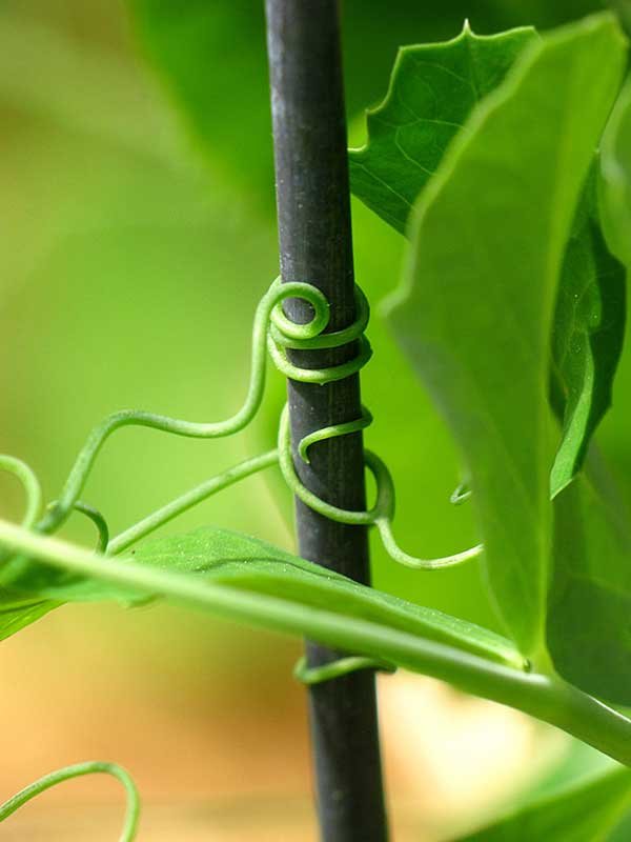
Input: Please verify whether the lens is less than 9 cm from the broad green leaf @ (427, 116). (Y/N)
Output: N.
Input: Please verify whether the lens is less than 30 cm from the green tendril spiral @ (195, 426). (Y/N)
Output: Y.
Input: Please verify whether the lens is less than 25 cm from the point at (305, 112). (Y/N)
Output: Y.
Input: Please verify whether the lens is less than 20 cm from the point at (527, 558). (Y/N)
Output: Y.
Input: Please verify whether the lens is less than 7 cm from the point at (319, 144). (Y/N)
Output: N.
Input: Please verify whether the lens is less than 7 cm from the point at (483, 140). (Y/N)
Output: N.
